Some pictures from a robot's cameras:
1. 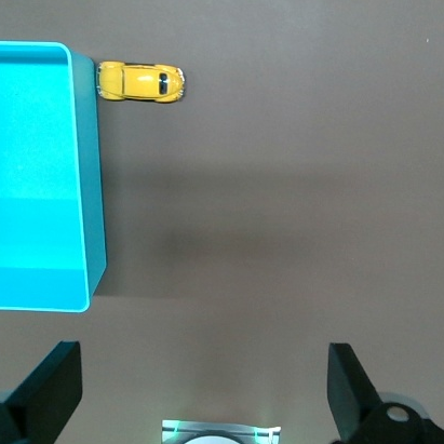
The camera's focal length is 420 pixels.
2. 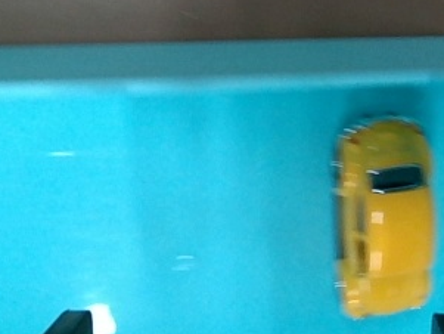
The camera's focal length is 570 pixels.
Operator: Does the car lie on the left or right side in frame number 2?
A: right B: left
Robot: A
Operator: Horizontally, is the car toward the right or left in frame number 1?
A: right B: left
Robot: B
